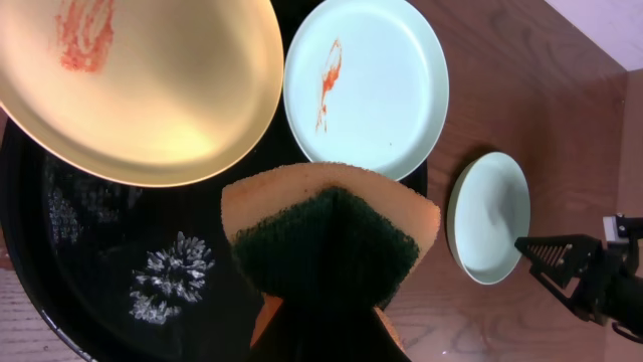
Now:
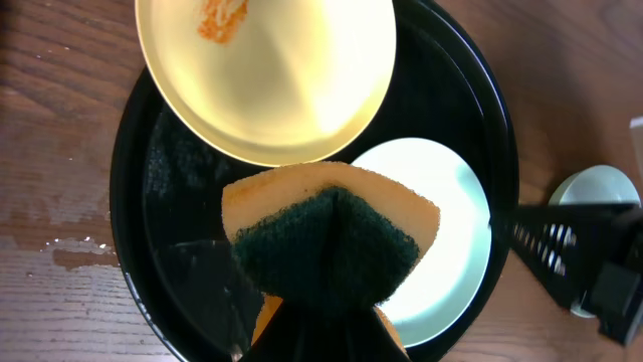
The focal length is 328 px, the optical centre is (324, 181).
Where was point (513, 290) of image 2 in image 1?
[426, 266]
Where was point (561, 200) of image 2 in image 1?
[463, 184]
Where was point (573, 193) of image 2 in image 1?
[473, 178]
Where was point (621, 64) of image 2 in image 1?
[508, 66]
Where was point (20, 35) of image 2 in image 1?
out of view
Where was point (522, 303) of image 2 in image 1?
[435, 277]
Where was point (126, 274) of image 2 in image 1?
[22, 276]
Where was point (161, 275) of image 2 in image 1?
[67, 274]
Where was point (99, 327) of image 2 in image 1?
out of view
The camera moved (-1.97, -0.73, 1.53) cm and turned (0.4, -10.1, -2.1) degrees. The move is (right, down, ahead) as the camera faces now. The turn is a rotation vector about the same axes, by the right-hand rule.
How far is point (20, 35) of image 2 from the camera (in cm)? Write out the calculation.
Match in image 1: out of view, so can't triangulate
Estimated depth ≈ 20.5 cm
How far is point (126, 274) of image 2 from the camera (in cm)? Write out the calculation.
Match in image 1: (22, 276)
Lens distortion: small
Corrected for the turn = (22, 276) rotated by (-0.4, 10.1, 2.1) degrees = (112, 257)
Shift in y = 257 - 274 = -17 px
Pixels from centre = 257 - 181 = 76 px
Depth = (focal length × move down - pixels from centre × move ahead) / shift = (328 × (-0.73) - 76 × 1.53) / (-17) = (-239.44 - 116.28) / (-17) = -355.72 / (-17) = 20.9 cm
